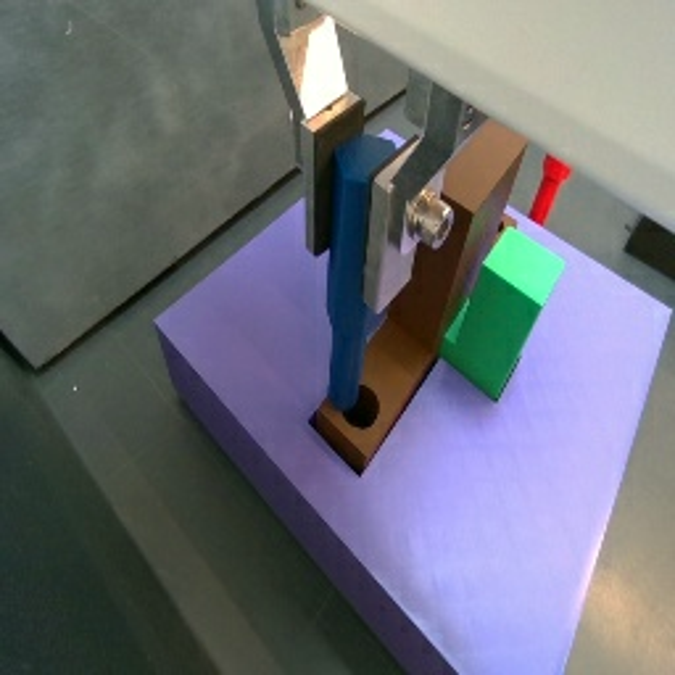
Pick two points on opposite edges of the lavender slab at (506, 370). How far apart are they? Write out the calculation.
Real span ≈ 24.4 cm
Endpoints: (301, 543), (619, 277)
Span in pixels = √((619 − 301)² + (543 − 277)²) = 415 px
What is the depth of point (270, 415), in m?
0.209
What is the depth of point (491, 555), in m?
0.181
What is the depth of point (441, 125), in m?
0.098
